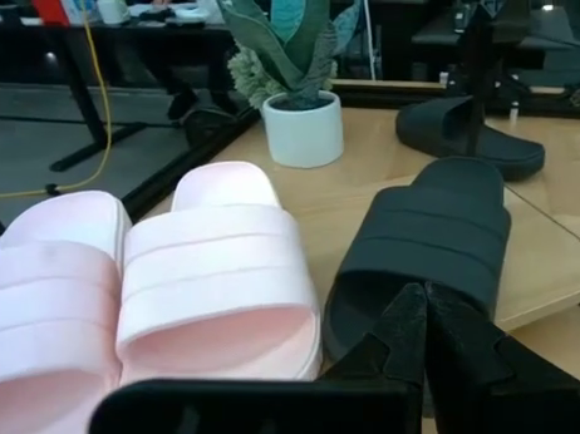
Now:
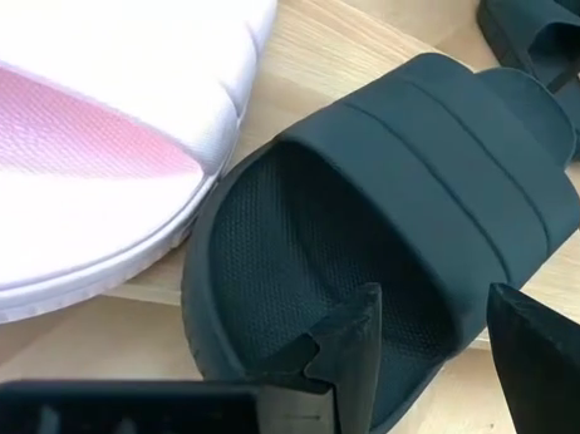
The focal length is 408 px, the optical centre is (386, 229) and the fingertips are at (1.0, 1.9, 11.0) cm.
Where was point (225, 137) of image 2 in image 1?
[312, 291]
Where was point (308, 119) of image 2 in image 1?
[345, 260]
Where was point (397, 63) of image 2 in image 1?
[370, 204]
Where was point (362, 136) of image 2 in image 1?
[374, 247]
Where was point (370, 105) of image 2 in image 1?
[372, 233]
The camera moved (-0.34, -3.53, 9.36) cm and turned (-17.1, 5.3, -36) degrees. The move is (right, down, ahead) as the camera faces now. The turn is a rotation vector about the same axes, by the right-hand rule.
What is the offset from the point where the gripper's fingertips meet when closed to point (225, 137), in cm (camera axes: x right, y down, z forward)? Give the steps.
Same point in image 1: (312, 291)
Lens distortion: small
Corrected for the turn = (312, 291) rotated by (17.1, -5.3, 36) degrees = (288, 106)
Parallax in x = 288 − 225 = 63 px
Pixels from centre = 288 − 386 = -98 px
Depth = (focal length × move right − pixels from centre × move ahead) / parallax = (408 × (-0.34) − (-98) × 9.36) / 63 = (-138.72 − (-917.28)) / 63 = 778.56 / 63 = 12.4 cm
Right of the camera = (x − centre x) × depth / focal length = (225 − 386) × 12.4 / 408 = -4.9 cm
Down from the camera = (y − centre y) × depth / focal length = (137 − 229) × 12.4 / 408 = -2.8 cm
Offset = (right, down, depth) − fingertips = (-4.9, -2.8, 12.4) − (1.0, 1.9, 11.0) = (-5.9, -4.7, 1.4) cm
If I closed now, would that point be between the fingertips? no
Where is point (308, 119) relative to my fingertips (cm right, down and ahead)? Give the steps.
Same point in image 1: (345, 260)
Lens distortion: small
Corrected for the turn = (345, 260) rotated by (17.1, -5.3, 36) degrees = (334, 100)
Parallax in x = 334 − 308 = 26 px
Pixels from centre = 334 − 386 = -52 px
Depth = (focal length × move right − pixels from centre × move ahead) / parallax = (408 × (-0.34) − (-52) × 9.36) / 26 = (-138.72 − (-486.72)) / 26 = 348 / 26 = 13.4 cm
Right of the camera = (x − centre x) × depth / focal length = (308 − 386) × 13.4 / 408 = -2.6 cm
Down from the camera = (y − centre y) × depth / focal length = (119 − 229) × 13.4 / 408 = -3.6 cm
Offset = (right, down, depth) − fingertips = (-2.6, -3.6, 13.4) − (1.0, 1.9, 11.0) = (-3.6, -5.5, 2.4) cm
If I closed now, would that point be between the fingertips? no
